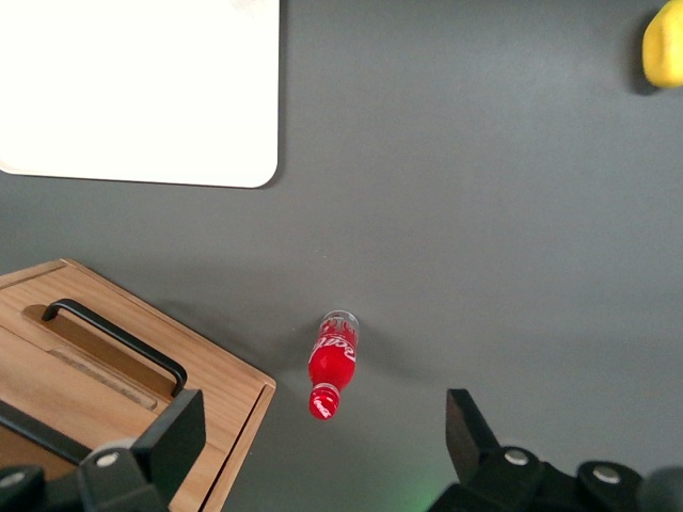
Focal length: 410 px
depth difference (the spot at pixel x=355, y=448 farther than the spot at pixel x=172, y=112)	11.3 centimetres
the spot at pixel x=85, y=160 depth from viewpoint	52.1 centimetres
the spot at pixel x=429, y=243 observed depth	52.7 centimetres
spatial distance the spot at pixel x=355, y=448 to the spot at pixel x=558, y=99	54.3 centimetres
the spot at pixel x=558, y=99 camera range	47.6 centimetres
viewer distance to the spot at pixel x=261, y=182	51.4 centimetres
the spot at pixel x=601, y=27 depth	45.4 centimetres
